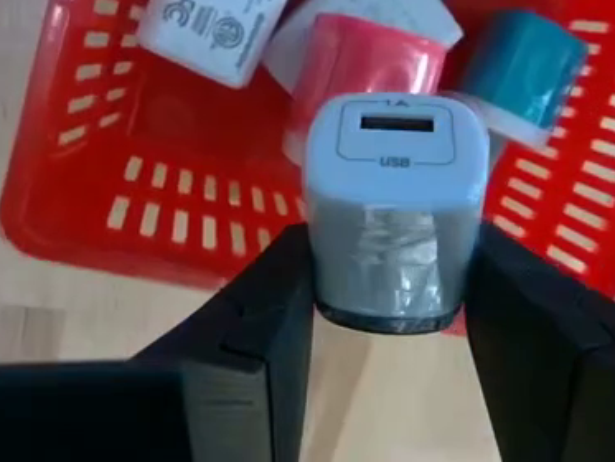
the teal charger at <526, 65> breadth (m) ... 0.030
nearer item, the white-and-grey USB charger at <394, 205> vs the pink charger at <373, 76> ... white-and-grey USB charger
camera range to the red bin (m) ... 0.159
